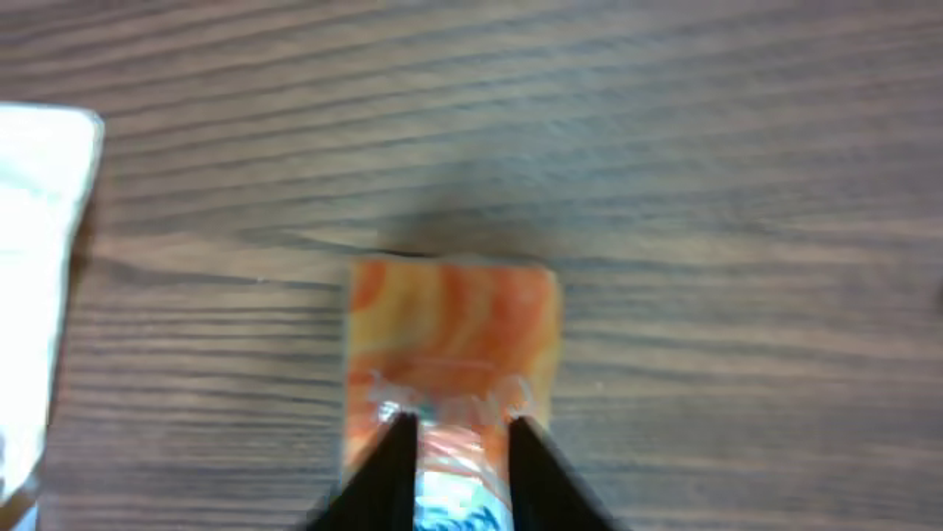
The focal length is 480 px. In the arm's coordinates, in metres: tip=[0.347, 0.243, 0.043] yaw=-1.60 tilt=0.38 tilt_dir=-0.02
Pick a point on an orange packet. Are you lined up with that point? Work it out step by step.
Orange packet: at (453, 322)
Spot straight below the gripper: (467, 407)
Gap right in the image ≈ -0.003 m
Gap up in the image ≈ 0.020 m
Image right, in the arm's axes = (cos(yaw), sin(yaw)) = (cos(-1.60), sin(-1.60)) = (-0.029, -1.000)
Image up, in the arm's axes = (-sin(yaw), cos(yaw)) = (1.000, -0.029)
Move = gap right × image right + gap up × image up = -0.003 × (-0.029, -1.000) + 0.020 × (1.000, -0.029) = (0.020, 0.002) m
New position = tip + move = (0.347, 0.243) + (0.020, 0.002) = (0.367, 0.245) m
Length of the move = √(0.020² + 0.002²) = 0.02010 m
Lined up (within 0.02 m)? 0.02010 ≥ 0.02, so no
